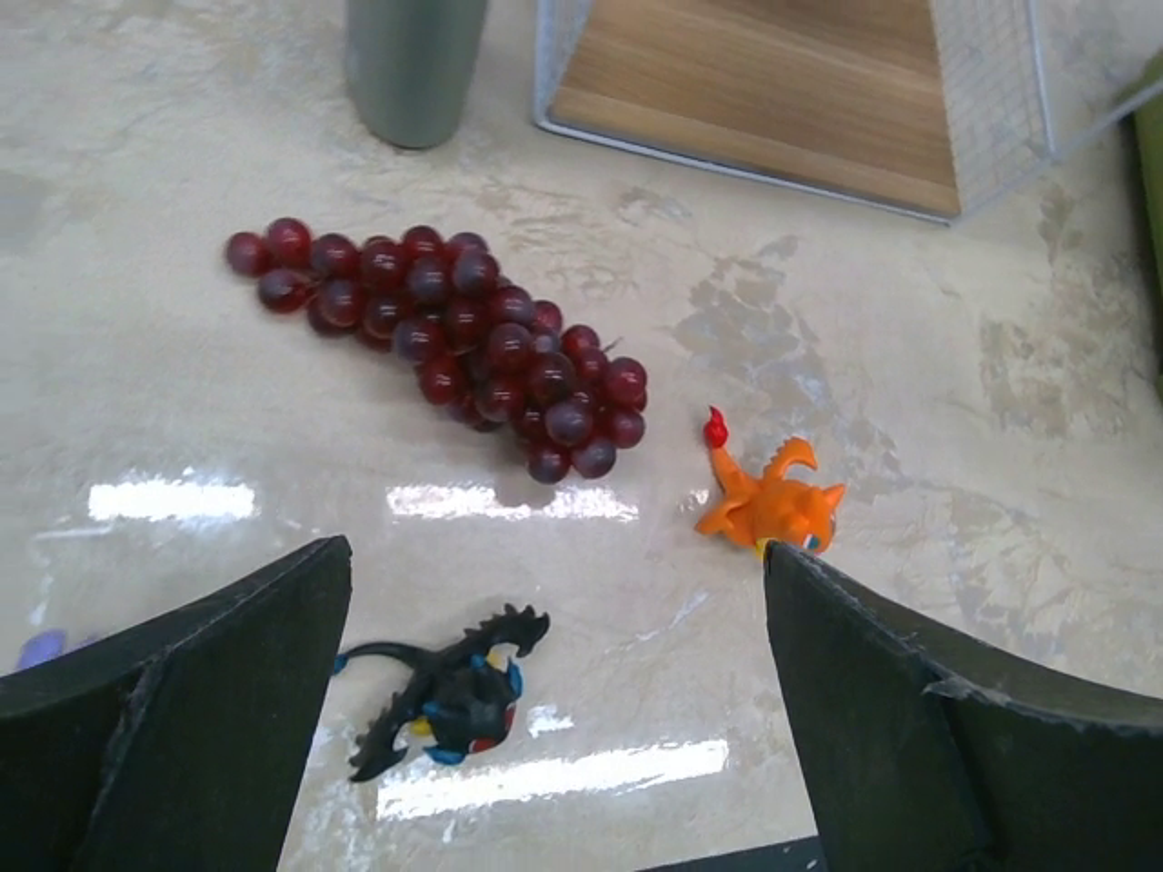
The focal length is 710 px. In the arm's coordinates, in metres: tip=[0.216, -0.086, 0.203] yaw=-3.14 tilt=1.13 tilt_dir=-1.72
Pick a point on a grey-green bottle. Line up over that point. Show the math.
Grey-green bottle: pixel (413, 49)
Spot straight below the gripper: (440, 600)
Offset right in the image ≈ -0.035 m
Offset up in the image ≈ 0.228 m
Image right, in the arm's axes = (cos(yaw), sin(yaw)) = (cos(-3.14), sin(-3.14)) = (-1.000, -0.002)
Image up, in the arm's axes = (-sin(yaw), cos(yaw)) = (0.002, -1.000)
Move = offset right × image right + offset up × image up = -0.035 × (-1.000, -0.002) + 0.228 × (0.002, -1.000) = (0.035, -0.228) m
Target = tip + move = (0.216, -0.086) + (0.035, -0.228) = (0.251, -0.314) m
Length of the move = √(0.035² + (-0.228)²) = 0.231 m
Lined up to begin with (within 0.02 m)? 0.231 ≥ 0.02, so no
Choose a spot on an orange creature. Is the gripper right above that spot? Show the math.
Orange creature: pixel (769, 507)
Spot straight below the gripper: (440, 600)
Offset right in the image ≈ 0.148 m
Offset up in the image ≈ 0.045 m
Image right, in the arm's axes = (cos(yaw), sin(yaw)) = (cos(-3.14), sin(-3.14)) = (-1.000, -0.002)
Image up, in the arm's axes = (-sin(yaw), cos(yaw)) = (0.002, -1.000)
Move = offset right × image right + offset up × image up = 0.148 × (-1.000, -0.002) + 0.045 × (0.002, -1.000) = (-0.148, -0.045) m
Target = tip + move = (0.216, -0.086) + (-0.148, -0.045) = (0.068, -0.131) m
Length of the move = √((-0.148)² + (-0.045)²) = 0.155 m
Lined up (within 0.02 m)? 0.155 ≥ 0.02, so no
